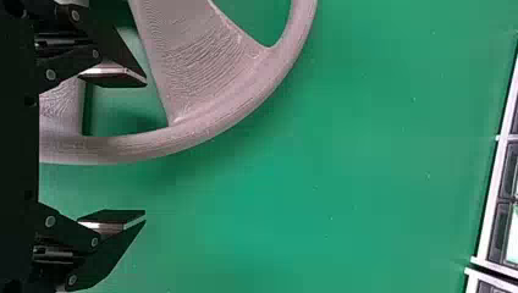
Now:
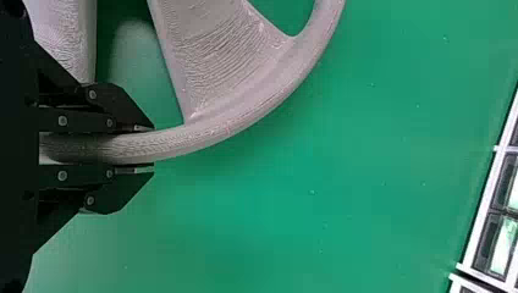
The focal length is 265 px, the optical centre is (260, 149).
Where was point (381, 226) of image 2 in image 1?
[388, 221]
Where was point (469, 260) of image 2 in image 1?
[483, 253]
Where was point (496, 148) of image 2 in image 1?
[498, 137]
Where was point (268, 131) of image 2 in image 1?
[266, 130]
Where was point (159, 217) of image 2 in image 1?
[165, 219]
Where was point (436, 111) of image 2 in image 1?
[432, 104]
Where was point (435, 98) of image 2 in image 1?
[429, 91]
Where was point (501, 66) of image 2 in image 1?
[493, 57]
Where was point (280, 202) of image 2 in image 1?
[283, 199]
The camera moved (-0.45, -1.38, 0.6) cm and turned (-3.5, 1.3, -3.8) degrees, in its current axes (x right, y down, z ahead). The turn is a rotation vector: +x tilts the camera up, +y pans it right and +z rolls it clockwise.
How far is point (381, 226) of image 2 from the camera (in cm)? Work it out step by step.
In image 1: (388, 221)
Lens distortion: small
With the camera's turn undone = (388, 221) rotated by (3.5, -1.3, 3.8) degrees = (374, 211)
Parallax in y = 211 - 226 = -15 px
Pixels from centre = 211 - 149 = 62 px
Depth = (focal length × move down - pixels from centre × move ahead) / parallax = (265 × (-1.38) - 62 × 0.6) / (-15) = (-365.7 - 37.2) / (-15) = -402.9 / (-15) = 26.9 cm
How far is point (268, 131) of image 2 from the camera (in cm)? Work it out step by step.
In image 1: (266, 130)
Lens distortion: small
With the camera's turn undone = (266, 130) rotated by (3.5, -1.3, 3.8) degrees = (262, 114)
Parallax in y = 114 - 131 = -17 px
Pixels from centre = 114 - 149 = -35 px
Depth = (focal length × move down - pixels from centre × move ahead) / parallax = (265 × (-1.38) - (-35) × 0.6) / (-17) = (-365.7 - (-21)) / (-17) = -344.7 / (-17) = 20.3 cm
